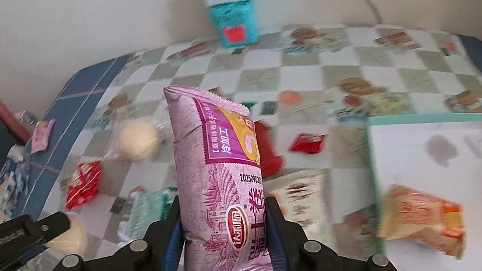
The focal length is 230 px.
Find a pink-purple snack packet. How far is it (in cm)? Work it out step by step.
Position in the image: (217, 156)
Edges: (178, 193), (262, 186)
Size in the image = sqrt((262 - 178)**2 + (193 - 186)**2) = 84 px
Actual size ~ 3.8 cm
Distance = focal length * actual size / size in the image = 230 * 3.8 / 84 = 10.4 cm
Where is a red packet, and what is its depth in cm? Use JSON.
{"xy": [307, 142], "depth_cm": 24.7}
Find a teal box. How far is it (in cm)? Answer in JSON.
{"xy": [233, 19], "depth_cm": 38.2}
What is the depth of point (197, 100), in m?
0.107
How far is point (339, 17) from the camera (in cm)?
39.3
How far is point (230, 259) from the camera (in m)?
0.085
